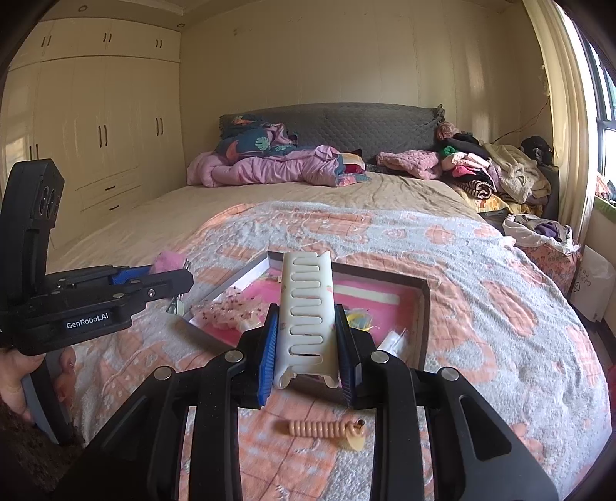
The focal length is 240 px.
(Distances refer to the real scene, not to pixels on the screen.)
**Question:** Measure how far the spot at (470, 324) and the spot at (238, 88) are from each other.
**Answer:** 2.75 m

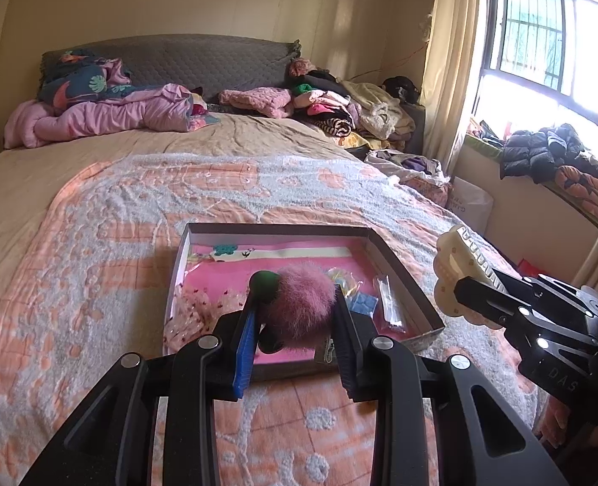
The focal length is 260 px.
**Question:** Measure how far the spot at (386, 162) and the spot at (73, 253) are from each other.
**Answer:** 1.52 m

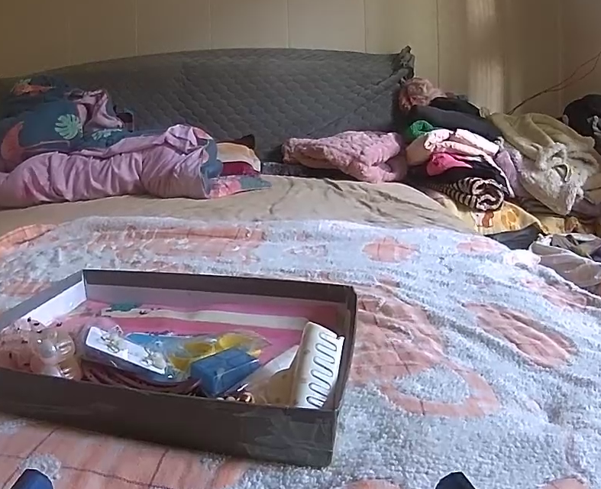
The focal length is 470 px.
**Question:** Measure how far the spot at (387, 157) and the spot at (428, 260) are from each other.
**Answer:** 1.15 m

